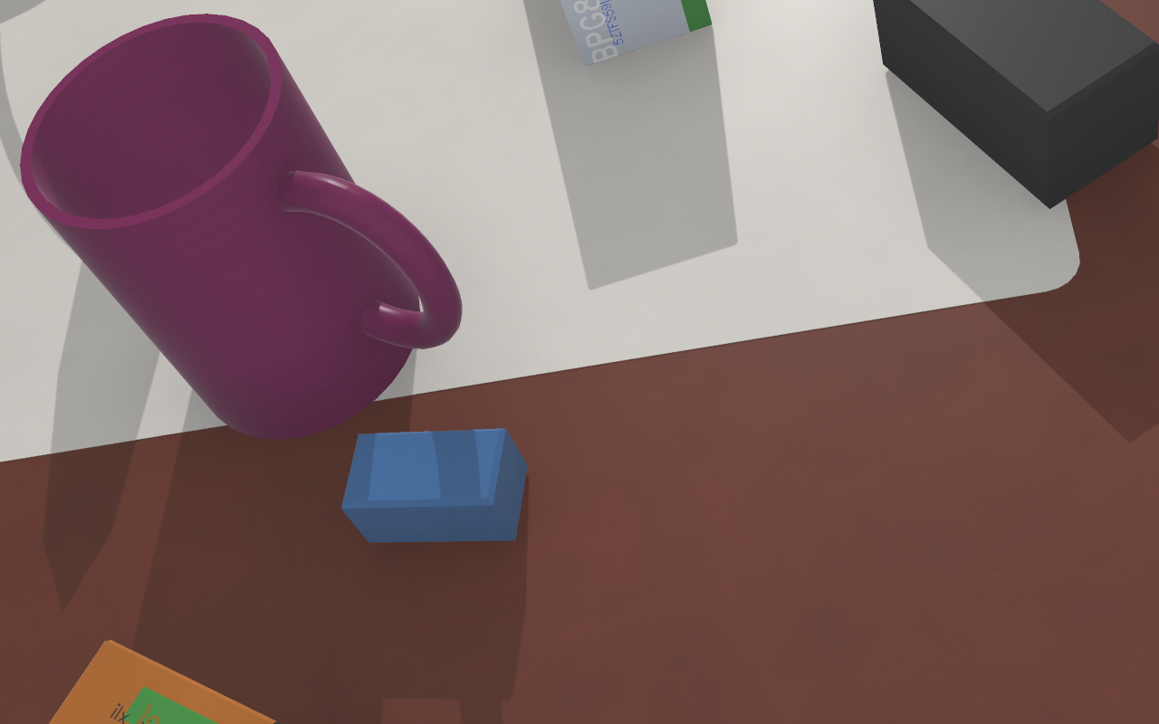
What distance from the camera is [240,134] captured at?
0.429 meters

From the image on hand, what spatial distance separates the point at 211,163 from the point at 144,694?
0.581ft

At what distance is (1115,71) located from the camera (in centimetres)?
38.2

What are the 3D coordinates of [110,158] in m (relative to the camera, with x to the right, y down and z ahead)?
(-0.125, -0.054, 0.413)

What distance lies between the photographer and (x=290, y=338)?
401mm

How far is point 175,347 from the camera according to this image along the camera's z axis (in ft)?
1.322

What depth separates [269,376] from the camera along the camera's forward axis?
0.409 meters

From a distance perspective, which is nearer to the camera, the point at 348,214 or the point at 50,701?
the point at 348,214

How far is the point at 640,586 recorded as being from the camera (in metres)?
0.379

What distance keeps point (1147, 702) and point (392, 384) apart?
0.703ft

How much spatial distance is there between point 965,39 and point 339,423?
0.650 ft

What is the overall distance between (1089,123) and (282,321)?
21.1 centimetres

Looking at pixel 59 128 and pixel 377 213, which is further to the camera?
pixel 59 128

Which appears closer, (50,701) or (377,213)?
(377,213)

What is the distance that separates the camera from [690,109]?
18.26 inches

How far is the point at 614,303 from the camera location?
0.430m

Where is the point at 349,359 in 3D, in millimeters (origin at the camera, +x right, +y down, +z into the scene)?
(-62, -1, 418)
